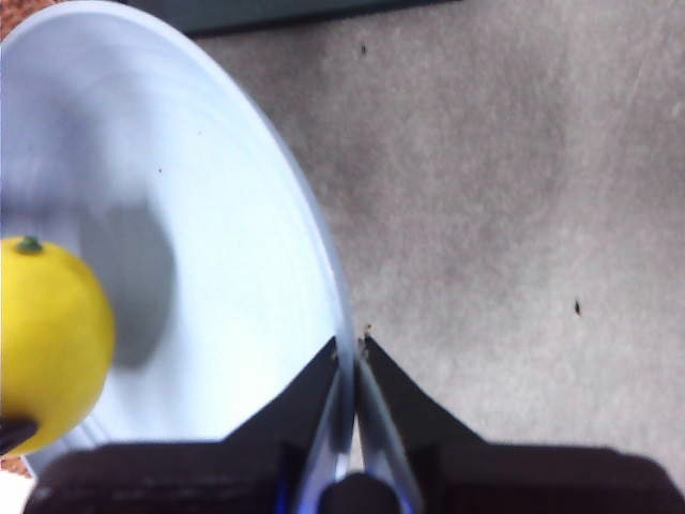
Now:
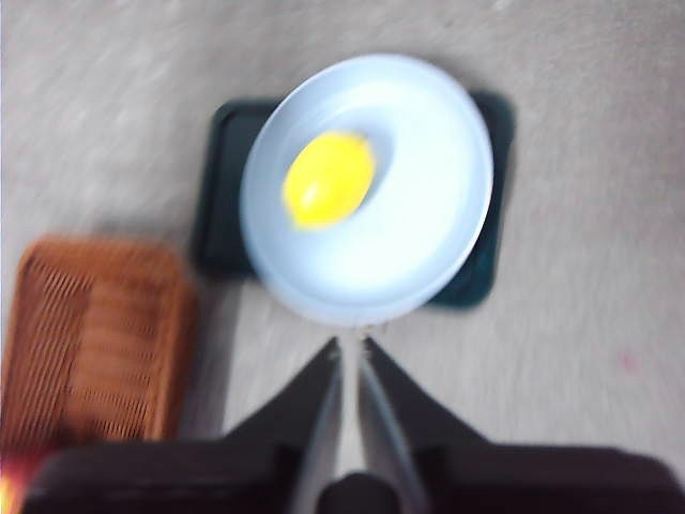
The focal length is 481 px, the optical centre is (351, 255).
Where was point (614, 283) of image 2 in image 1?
out of view
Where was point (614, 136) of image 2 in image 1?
out of view
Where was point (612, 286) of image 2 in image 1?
out of view
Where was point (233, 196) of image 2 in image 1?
out of view
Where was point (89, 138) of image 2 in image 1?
out of view
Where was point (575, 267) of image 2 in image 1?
out of view
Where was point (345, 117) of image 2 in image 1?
out of view
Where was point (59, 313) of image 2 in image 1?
out of view
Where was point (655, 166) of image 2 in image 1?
out of view
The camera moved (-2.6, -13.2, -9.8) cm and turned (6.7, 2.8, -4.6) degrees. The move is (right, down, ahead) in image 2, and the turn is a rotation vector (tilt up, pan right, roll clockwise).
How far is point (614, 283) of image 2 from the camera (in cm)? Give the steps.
In image 1: out of view, so can't triangulate
Estimated depth ≈ 30.7 cm
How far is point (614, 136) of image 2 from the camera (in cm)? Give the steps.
In image 1: out of view, so can't triangulate
Estimated depth ≈ 31.7 cm
